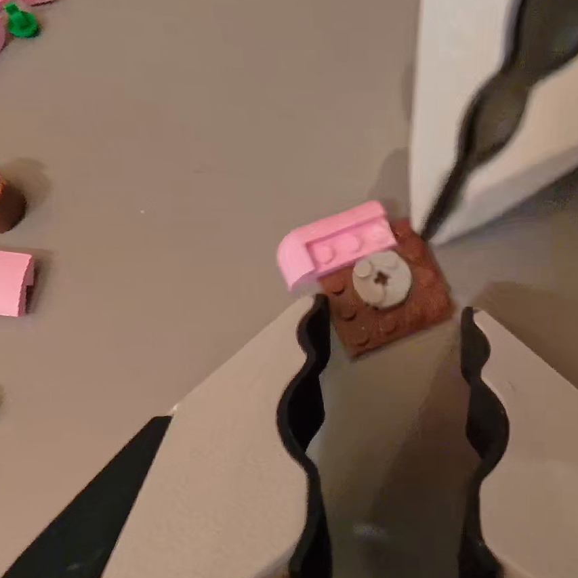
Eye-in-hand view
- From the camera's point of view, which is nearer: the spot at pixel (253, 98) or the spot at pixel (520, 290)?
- the spot at pixel (520, 290)
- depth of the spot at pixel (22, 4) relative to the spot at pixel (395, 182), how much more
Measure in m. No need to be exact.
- 0.03 m
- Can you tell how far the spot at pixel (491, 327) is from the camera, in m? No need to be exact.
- 0.11 m
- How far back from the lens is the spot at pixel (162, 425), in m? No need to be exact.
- 0.10 m
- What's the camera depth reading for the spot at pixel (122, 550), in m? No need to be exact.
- 0.07 m
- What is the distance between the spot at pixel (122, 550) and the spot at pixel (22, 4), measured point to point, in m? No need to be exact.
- 0.18 m
